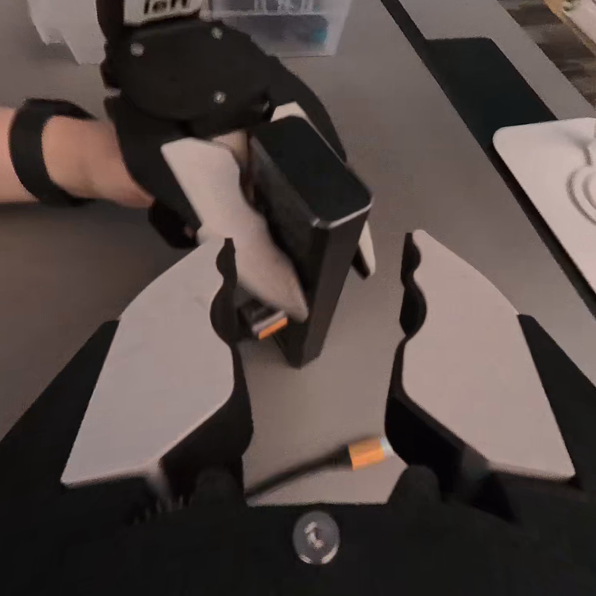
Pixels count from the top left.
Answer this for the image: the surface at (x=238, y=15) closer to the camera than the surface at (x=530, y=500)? no
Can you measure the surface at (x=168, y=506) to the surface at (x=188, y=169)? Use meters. ~0.132 metres
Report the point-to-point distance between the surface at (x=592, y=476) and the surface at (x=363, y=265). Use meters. ~0.123 metres
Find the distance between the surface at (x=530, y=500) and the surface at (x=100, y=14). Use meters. ~0.239 metres
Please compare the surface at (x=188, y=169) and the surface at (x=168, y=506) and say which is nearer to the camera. the surface at (x=168, y=506)
